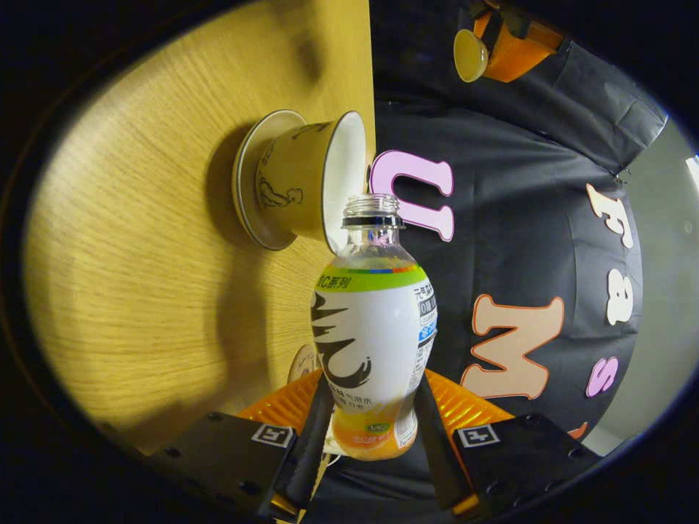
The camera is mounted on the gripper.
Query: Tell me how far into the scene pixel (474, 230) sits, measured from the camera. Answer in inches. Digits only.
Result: 24.4
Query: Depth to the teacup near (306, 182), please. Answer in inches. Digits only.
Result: 3.1
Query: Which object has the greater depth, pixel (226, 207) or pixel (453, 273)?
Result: pixel (453, 273)
